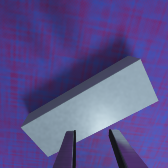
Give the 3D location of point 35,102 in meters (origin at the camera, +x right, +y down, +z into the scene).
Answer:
(-0.064, 0.025, 0.159)

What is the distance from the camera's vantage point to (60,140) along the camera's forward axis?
0.146 m

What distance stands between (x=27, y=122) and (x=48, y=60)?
0.249 feet

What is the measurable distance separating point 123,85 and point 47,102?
95 mm

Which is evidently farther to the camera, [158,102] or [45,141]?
[158,102]

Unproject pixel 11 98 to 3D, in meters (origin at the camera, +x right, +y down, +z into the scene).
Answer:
(-0.094, 0.018, 0.154)

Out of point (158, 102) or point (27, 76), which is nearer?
point (27, 76)

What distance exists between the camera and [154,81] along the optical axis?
164 mm

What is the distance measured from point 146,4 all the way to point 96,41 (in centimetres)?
6.3

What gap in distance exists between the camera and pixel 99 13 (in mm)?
133

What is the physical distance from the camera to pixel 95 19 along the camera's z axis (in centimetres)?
13.4

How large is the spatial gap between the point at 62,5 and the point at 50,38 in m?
0.035

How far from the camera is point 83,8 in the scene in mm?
130

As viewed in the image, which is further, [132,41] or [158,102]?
[158,102]

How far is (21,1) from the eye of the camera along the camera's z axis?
0.122m

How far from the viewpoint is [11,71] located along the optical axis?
144 mm

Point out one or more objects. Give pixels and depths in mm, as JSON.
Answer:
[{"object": "block", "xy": [91, 105], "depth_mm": 135}]

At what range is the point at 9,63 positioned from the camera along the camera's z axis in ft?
0.460
